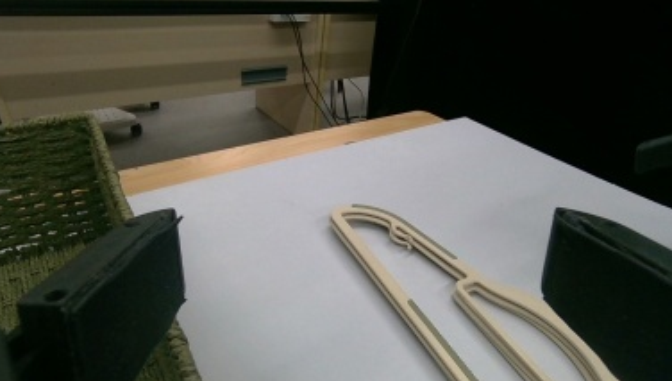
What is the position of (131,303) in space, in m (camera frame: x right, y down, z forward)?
(-0.038, 0.021, 0.069)

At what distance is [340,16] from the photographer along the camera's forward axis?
5.457 ft

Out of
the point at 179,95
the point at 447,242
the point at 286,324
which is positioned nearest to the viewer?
the point at 286,324

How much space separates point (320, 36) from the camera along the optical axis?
1.660 meters

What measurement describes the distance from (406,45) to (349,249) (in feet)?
4.086

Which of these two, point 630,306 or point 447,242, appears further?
point 447,242

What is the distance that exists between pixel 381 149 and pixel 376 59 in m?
1.164

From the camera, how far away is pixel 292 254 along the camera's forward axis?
1.216ft

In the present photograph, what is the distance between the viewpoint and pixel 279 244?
38.2 centimetres

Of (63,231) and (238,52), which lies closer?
(63,231)

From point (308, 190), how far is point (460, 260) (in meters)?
0.190

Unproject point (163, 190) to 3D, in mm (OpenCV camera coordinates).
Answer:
(-197, 0, 435)

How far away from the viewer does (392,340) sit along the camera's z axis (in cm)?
30.1

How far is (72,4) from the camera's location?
2.832ft

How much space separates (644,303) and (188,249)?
35.0cm

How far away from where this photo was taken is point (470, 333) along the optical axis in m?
0.316

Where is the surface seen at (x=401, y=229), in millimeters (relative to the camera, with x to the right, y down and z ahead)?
(69, 42, 416)

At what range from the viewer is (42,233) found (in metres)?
0.324

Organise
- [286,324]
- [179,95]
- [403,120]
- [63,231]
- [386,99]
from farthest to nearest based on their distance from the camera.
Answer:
[386,99]
[179,95]
[403,120]
[63,231]
[286,324]

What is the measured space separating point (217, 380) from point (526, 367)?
22.5cm

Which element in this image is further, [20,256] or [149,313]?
[20,256]

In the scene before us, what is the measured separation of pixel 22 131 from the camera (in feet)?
0.929

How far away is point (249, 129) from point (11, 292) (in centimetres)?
178.7
